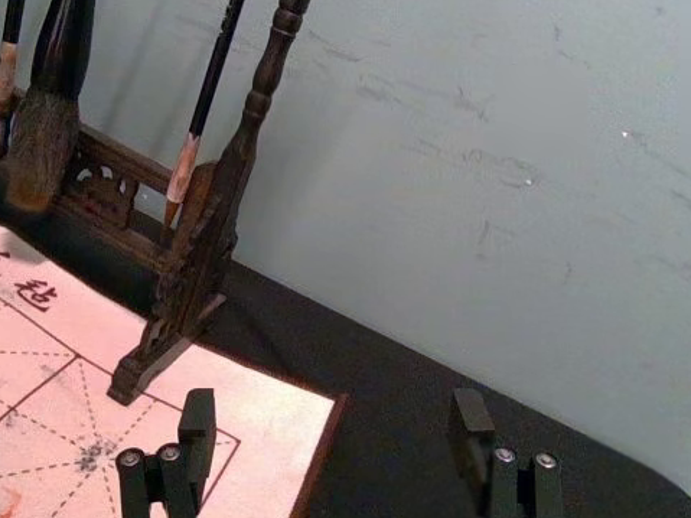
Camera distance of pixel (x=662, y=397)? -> The camera is 41.9 cm from pixel (x=662, y=397).
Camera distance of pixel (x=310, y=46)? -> The camera is 38.1 cm from pixel (x=310, y=46).
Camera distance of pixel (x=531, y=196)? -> The camera is 38.7 cm from pixel (x=531, y=196).
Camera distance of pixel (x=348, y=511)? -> The camera is 29.3 cm from pixel (x=348, y=511).
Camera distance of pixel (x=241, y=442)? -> The camera is 30.0 cm from pixel (x=241, y=442).
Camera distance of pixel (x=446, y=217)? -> The camera is 40.4 cm from pixel (x=446, y=217).
